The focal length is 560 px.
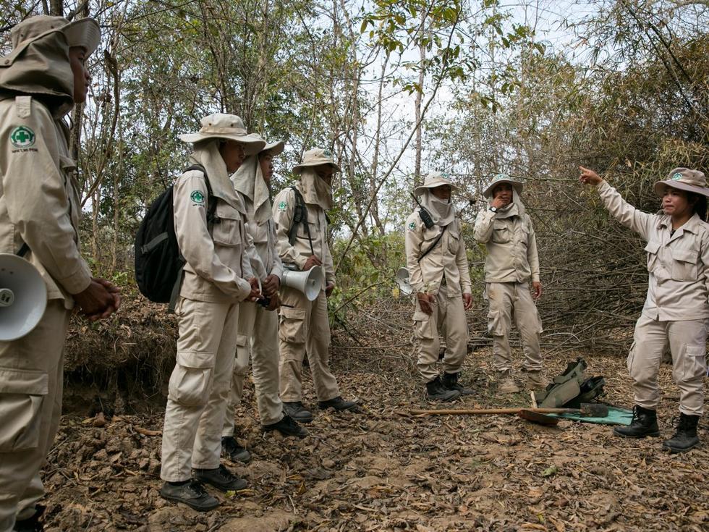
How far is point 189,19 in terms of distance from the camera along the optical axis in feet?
27.0

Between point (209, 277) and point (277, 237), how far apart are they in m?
1.80

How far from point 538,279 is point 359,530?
3.72 metres

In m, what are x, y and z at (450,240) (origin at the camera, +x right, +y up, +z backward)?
(1.02, 0.27, -5.99)

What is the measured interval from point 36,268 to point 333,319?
487 cm

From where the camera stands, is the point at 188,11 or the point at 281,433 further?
the point at 188,11

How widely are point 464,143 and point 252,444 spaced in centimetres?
798

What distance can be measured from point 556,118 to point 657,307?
398 cm

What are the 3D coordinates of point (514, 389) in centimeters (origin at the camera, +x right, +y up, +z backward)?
(172, -132, -603)

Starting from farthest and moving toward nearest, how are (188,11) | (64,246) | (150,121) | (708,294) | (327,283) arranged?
(150,121), (188,11), (327,283), (708,294), (64,246)

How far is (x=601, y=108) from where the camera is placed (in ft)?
22.7

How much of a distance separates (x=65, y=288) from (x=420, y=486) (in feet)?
8.32

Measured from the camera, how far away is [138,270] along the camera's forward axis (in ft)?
10.6

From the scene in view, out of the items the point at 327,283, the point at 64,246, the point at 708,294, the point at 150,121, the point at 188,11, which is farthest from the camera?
the point at 150,121

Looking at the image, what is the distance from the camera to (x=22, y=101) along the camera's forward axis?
2197mm

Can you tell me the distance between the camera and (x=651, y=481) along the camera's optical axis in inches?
147

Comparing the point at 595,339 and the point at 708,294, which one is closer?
the point at 708,294

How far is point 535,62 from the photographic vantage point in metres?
9.30

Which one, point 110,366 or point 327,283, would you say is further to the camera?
point 327,283

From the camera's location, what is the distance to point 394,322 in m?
7.82

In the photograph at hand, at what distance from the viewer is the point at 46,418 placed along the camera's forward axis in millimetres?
2299

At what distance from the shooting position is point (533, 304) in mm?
5973

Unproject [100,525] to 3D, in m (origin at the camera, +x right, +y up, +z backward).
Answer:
(-1.33, -1.36, -2.94)
